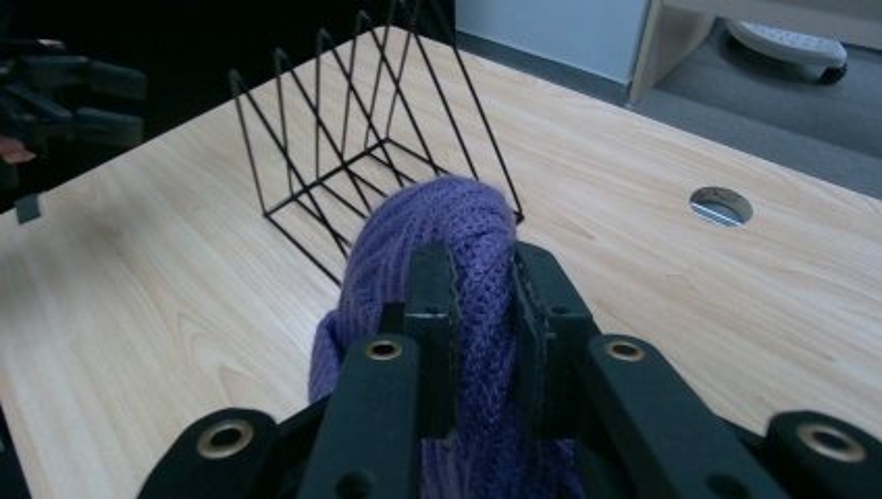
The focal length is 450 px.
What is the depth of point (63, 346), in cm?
35.6
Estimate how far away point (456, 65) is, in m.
0.597
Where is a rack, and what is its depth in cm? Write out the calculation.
Pixel: (325, 171)
Edge pixels: (257, 188), (480, 101)
Span in pixels = √((480 − 257)² + (188 − 101)²) = 239 px
Physical span ≈ 27.0 cm
Distance from the camera = focal length × physical span ÷ span in pixels = 450 × 27.0 ÷ 239 = 50.8 cm
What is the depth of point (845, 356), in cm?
29.6
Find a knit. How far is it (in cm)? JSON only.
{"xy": [487, 462], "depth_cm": 8.8}
